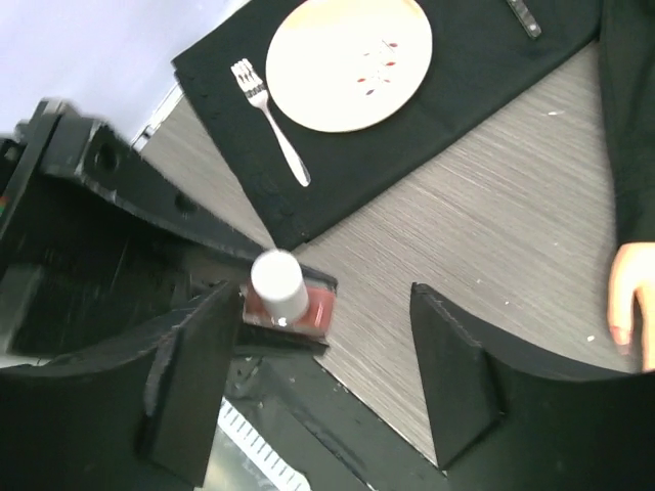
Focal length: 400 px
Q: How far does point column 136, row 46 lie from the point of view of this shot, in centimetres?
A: Its depth is about 54.1 centimetres.
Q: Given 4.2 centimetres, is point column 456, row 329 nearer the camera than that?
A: No
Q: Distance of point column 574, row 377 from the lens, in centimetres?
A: Its depth is about 6.2 centimetres.
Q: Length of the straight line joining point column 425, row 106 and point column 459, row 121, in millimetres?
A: Roughly 43 millimetres in a straight line.
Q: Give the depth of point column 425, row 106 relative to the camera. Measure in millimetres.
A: I'd estimate 460 millimetres.
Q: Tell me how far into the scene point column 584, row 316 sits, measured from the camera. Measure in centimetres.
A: Its depth is about 38.3 centimetres.
